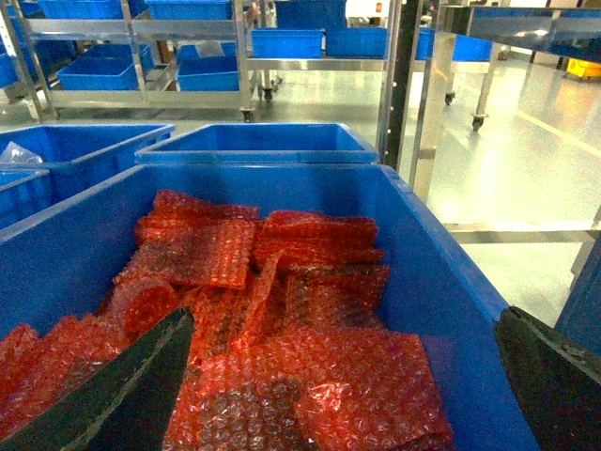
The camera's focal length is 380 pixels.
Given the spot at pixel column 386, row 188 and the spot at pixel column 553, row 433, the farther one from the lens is the spot at pixel column 386, row 188.
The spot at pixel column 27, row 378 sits 0.231 m from the camera.
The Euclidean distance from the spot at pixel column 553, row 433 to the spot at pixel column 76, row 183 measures 0.615 m.
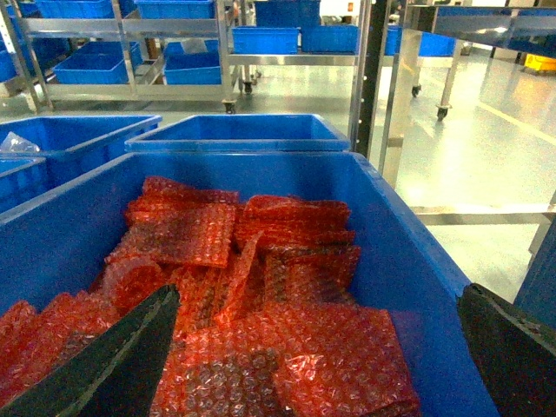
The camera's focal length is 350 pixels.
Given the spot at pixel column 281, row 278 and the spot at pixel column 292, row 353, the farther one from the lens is the spot at pixel column 281, row 278.
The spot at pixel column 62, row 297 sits 0.273 m from the camera.
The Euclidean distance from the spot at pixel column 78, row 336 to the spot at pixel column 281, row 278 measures 0.196 m.
